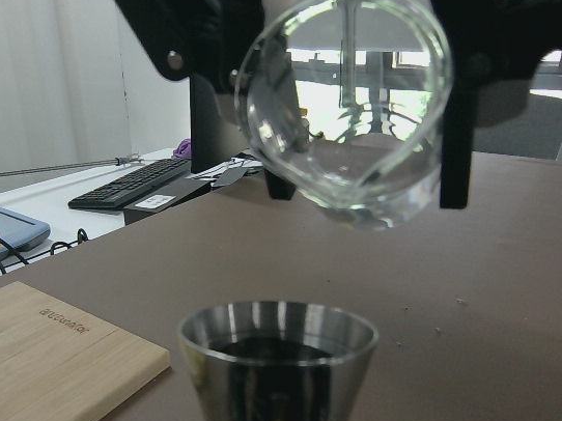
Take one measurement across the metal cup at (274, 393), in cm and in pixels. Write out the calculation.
Real size ≈ 3.9 cm
Opposite edges: (195, 393), (359, 393)
Size in pixels = 359 − 195 = 164 px
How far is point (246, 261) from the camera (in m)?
0.63
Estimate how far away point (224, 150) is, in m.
1.00
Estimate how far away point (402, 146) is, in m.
0.11
